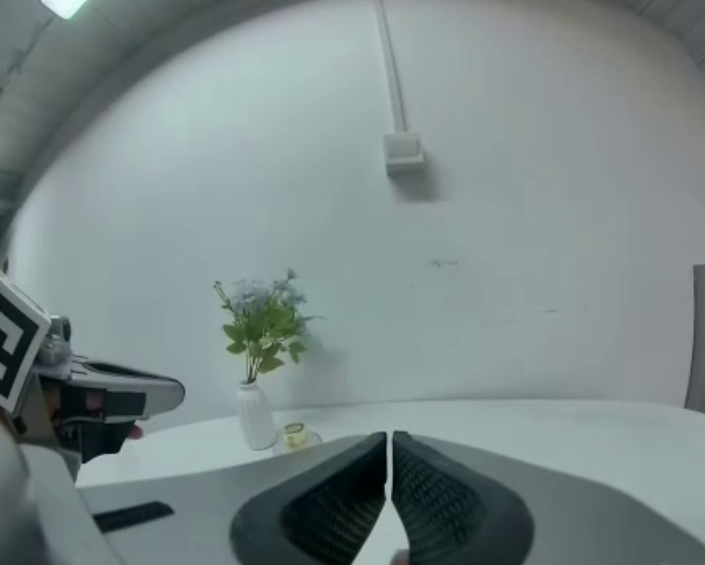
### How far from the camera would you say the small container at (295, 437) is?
265 millimetres

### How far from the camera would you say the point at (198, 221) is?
636 millimetres

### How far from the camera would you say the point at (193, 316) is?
628 millimetres

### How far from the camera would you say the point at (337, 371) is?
544 millimetres

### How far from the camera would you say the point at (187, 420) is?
627 millimetres

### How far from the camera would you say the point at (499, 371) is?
468 millimetres

